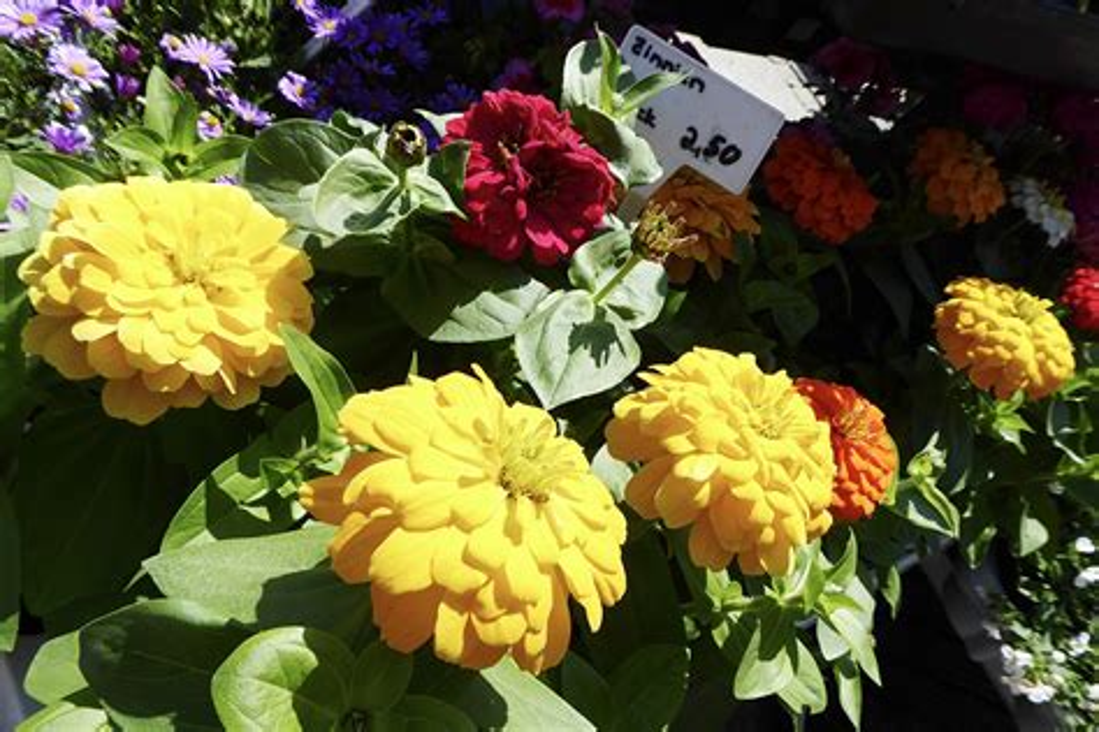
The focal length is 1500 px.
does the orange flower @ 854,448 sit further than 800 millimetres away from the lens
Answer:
no
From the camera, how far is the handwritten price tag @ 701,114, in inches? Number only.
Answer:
23.5
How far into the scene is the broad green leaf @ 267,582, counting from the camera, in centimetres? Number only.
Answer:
43.4
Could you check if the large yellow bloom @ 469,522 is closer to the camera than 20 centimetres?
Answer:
no
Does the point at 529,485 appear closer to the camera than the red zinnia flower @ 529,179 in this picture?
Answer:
yes
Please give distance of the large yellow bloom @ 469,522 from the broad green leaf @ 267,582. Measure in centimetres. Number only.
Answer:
7.6
